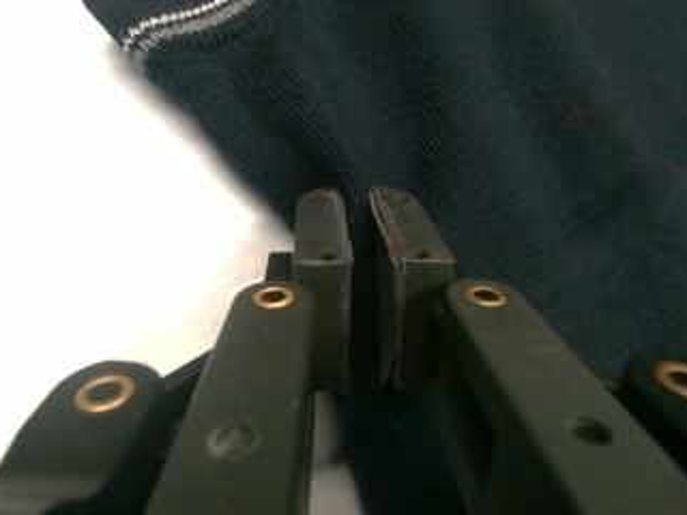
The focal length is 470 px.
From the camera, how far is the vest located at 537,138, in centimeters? 14.4 centimeters.
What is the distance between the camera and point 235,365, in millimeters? 62 millimeters.
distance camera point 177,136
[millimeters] 112 millimeters.
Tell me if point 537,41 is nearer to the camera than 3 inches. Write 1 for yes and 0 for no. 0
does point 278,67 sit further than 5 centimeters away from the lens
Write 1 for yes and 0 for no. 1
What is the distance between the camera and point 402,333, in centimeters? 8.8 centimeters.
